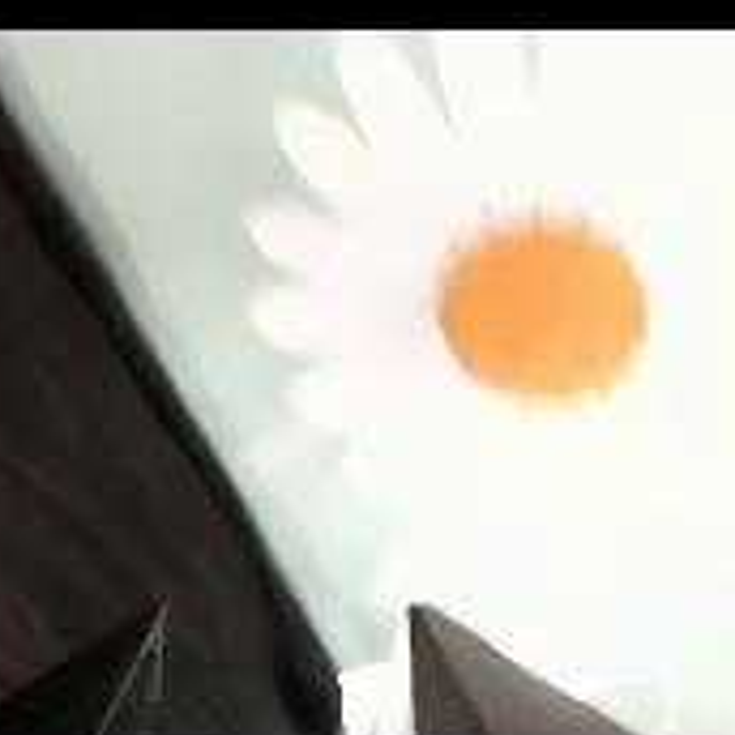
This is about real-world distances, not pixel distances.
From pixel column 275, row 173 to pixel column 143, row 579 it is 14 cm.
Measured point to point, pixel column 326, row 228 and pixel column 698, row 446 are 9 cm apart.
The distance from the camera to pixel column 66, row 673 is 15 cm.
The estimated depth of pixel column 698, row 446 from the camera is 20 cm.
In this image, the depth of pixel column 143, row 579 is roughly 28 cm.
Looking through the camera, pixel column 326, row 228 is about 20 cm away.
The camera sees pixel column 707, row 241 at a depth of 18 cm.
Pixel column 275, row 173 lies at roughly 20 cm from the camera.
